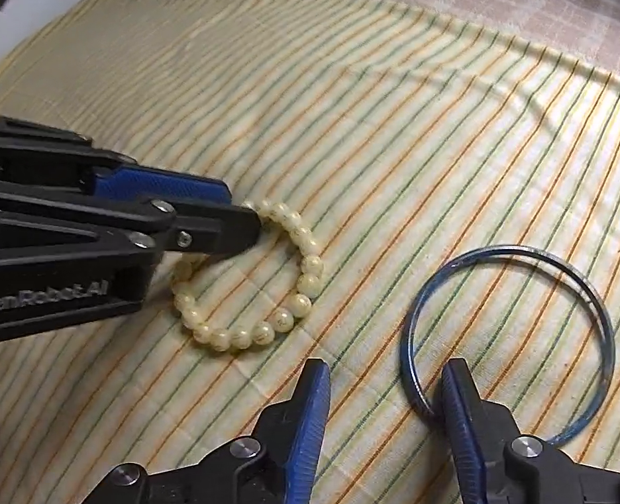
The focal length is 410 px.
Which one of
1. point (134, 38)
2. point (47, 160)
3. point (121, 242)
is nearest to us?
point (121, 242)

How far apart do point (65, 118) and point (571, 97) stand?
29.9cm

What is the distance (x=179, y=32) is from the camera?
0.25 meters

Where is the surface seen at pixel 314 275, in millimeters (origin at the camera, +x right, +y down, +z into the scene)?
(2, 8, 138)

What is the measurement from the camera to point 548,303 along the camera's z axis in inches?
4.59

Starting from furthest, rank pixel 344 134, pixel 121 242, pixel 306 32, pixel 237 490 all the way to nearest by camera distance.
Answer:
pixel 306 32 → pixel 344 134 → pixel 121 242 → pixel 237 490

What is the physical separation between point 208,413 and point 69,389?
0.07 meters

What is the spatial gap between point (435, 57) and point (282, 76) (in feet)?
0.26

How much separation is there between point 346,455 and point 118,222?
3.56 inches

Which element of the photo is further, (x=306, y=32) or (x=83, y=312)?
(x=306, y=32)

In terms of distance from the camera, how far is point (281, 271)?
0.14 m

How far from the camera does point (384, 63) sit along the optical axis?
0.19 meters

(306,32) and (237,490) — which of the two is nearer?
(237,490)

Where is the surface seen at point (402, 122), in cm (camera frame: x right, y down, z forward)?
(3.8, -5.6, 16.6)

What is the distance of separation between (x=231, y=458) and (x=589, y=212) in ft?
0.48

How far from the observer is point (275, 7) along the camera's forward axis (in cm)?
24.1

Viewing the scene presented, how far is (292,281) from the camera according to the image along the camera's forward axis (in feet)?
0.46

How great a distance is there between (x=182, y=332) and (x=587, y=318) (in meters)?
0.14

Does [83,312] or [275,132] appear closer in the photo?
[83,312]

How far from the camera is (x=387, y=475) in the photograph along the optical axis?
10.4 cm

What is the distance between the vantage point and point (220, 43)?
8.98 inches

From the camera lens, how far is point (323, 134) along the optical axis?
0.564 feet

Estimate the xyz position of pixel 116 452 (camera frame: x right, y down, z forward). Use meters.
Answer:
(-0.074, 0.070, 0.124)
